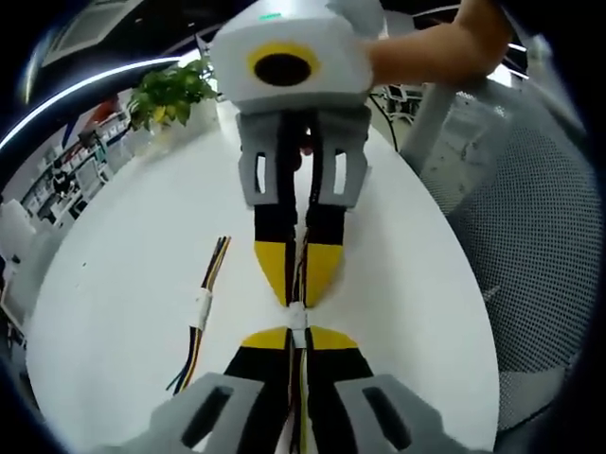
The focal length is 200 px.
What distance is the small white JST connector at (297, 317) from the camera at? Use millimetres. Tell me briefly. 129 millimetres from the camera.
Give the depth of the green potted plant at (170, 93) relative to the camera. Use millimetres. Tell me briefly. Around 409 millimetres.
For this image, determine the depth of pixel (412, 322). Use millimetres. Tell me briefly. 113 millimetres, roughly.
The green potted plant at (170, 93) and the small white JST connector at (297, 317): distance? Use millimetres. Tell me briefly. About 706 millimetres.
Depth comparison between pixel (407, 268) and pixel (347, 112): which is farther? Tell me briefly. Pixel (407, 268) is further away.
If I'm looking through this camera, how far away is pixel (167, 274)? Use millimetres. Tell me briefly. 175 millimetres or so.
Camera distance of pixel (374, 219)? Use millimetres. Tell me briefly. Depth: 183 millimetres.
